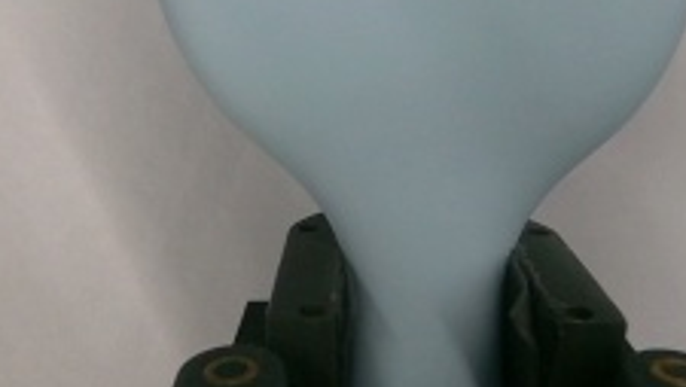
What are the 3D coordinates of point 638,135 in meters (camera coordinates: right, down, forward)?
(0.067, -0.013, 0.149)

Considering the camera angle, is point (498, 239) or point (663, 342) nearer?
point (498, 239)

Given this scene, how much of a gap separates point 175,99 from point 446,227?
0.283 feet

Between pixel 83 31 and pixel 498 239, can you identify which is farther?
pixel 83 31

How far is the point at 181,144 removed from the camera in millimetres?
145

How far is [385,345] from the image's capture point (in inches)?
3.33

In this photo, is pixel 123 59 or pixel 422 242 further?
pixel 123 59

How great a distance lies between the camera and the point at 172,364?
0.133 metres

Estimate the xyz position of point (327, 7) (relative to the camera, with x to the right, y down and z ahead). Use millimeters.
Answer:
(-1, -18, 66)

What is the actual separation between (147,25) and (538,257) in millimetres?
104

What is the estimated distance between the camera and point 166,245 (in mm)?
139

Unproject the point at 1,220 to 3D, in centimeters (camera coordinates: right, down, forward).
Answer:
(-7.1, 0.6, 14.0)

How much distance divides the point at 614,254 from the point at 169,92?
10.3 cm

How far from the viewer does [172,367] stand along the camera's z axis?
133 mm

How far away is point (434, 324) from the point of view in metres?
0.083

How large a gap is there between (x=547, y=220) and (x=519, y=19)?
8.3 cm

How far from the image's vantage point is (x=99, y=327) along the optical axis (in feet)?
0.442

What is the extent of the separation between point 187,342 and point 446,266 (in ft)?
0.236

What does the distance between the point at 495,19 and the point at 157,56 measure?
0.100 meters

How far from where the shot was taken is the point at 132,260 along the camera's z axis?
13.8 centimetres

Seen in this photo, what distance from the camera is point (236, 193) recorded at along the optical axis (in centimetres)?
14.2
